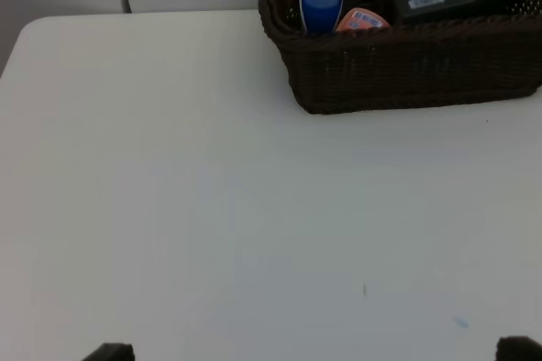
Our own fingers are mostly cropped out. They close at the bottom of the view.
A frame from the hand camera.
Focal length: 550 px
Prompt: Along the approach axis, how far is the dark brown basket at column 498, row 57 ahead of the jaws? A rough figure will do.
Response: 37 cm

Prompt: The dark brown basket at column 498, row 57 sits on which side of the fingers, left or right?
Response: right

